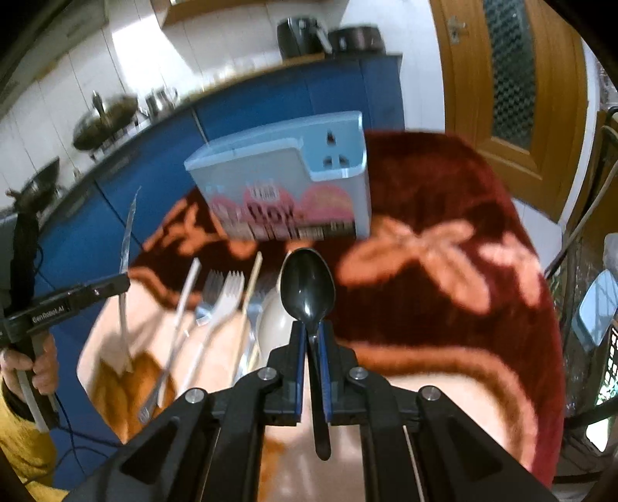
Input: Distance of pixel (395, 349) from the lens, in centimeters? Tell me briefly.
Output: 15.3 cm or so.
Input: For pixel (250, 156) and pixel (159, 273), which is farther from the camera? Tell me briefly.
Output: Pixel (159, 273).
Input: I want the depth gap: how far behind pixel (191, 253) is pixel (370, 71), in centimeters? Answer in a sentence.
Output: I'd say 59.8 cm.
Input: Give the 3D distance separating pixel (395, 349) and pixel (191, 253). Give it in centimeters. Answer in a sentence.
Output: That's roughly 27.1 cm.
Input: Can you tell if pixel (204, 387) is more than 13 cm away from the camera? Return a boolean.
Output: true
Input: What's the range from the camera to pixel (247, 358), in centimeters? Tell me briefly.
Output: Estimated at 17.6 cm.
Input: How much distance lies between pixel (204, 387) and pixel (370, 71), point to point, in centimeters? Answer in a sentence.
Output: I'd say 140.2 cm.
